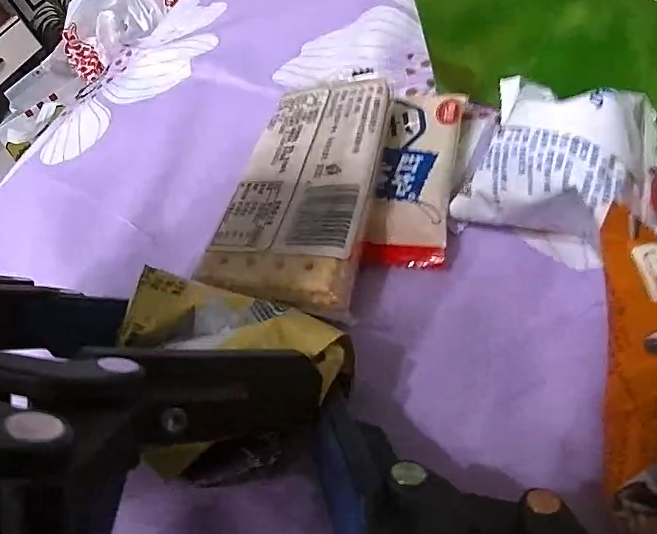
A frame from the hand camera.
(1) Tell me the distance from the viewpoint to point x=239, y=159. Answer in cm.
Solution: The camera is 21.6 centimetres from point x=239, y=159.
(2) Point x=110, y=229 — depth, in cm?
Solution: Estimated at 20.8 centimetres.
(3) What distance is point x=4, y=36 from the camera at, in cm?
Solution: The depth is 141.9 centimetres.
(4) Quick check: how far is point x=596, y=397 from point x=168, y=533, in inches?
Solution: About 5.2 inches, straight-line.
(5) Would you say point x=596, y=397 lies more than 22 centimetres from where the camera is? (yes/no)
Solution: No.
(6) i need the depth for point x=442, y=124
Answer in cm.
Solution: The camera is 17.4 centimetres from point x=442, y=124.
